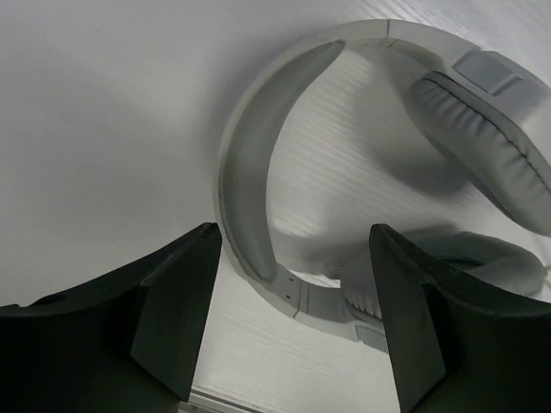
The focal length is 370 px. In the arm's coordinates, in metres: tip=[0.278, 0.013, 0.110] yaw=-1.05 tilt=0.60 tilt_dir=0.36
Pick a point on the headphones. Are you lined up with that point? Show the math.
Headphones: pixel (490, 116)
Where the gripper would land if lowered vertically: (282, 168)
Offset right in the image ≈ 0.089 m
Offset up in the image ≈ 0.041 m
Image right, in the arm's axes = (cos(yaw), sin(yaw)) = (cos(-1.05), sin(-1.05)) = (0.498, -0.867)
Image up, in the arm's axes = (-sin(yaw), cos(yaw)) = (0.867, 0.498)
Move = offset right × image right + offset up × image up = 0.089 × (0.498, -0.867) + 0.041 × (0.867, 0.498) = (0.080, -0.057) m
Target = tip + move = (0.278, 0.013) + (0.080, -0.057) = (0.358, -0.044) m
Length of the move = √(0.080² + (-0.057)²) = 0.098 m
Lined up (within 0.02 m)? 0.098 ≥ 0.02, so no
